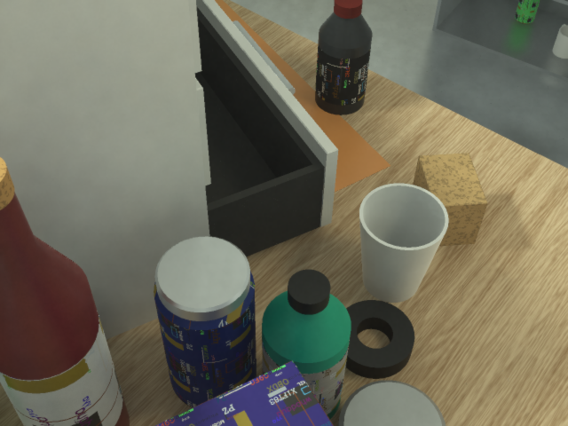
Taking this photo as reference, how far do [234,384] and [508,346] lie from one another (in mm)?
253

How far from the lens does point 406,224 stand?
0.709m

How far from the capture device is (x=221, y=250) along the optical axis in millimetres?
557

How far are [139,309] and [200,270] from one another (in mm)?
150

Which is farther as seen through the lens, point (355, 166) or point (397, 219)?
point (355, 166)

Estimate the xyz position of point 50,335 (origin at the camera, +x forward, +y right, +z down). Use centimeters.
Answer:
(46.0, -14.2, 7.5)

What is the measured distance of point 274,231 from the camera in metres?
0.722

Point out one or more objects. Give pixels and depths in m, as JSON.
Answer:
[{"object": "cup", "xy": [399, 226], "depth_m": 0.713}]

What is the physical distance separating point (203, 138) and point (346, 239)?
0.229 metres

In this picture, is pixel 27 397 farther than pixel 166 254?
No

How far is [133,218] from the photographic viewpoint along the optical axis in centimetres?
58.7

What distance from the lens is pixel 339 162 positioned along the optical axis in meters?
0.831

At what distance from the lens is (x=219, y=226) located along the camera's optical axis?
2.220 ft

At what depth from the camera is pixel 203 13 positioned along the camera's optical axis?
2.772 ft

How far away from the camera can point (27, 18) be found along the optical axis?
0.430 meters

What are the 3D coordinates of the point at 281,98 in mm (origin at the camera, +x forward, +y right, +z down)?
(726, -2, -110)

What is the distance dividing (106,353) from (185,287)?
7.3 centimetres

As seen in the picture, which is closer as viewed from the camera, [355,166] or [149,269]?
[149,269]
